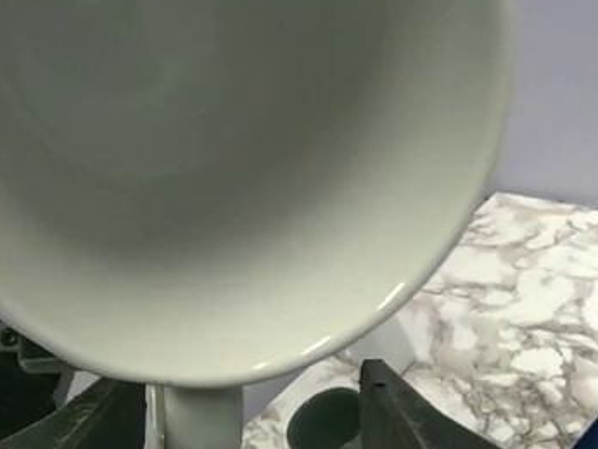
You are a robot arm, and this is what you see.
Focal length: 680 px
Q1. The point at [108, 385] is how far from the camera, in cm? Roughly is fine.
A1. 12 cm

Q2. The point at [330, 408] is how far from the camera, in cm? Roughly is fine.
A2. 68 cm

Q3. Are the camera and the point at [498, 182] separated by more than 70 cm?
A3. Yes

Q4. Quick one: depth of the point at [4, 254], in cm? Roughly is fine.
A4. 11 cm

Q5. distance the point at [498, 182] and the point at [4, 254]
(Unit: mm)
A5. 989 mm

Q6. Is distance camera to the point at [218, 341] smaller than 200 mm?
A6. Yes

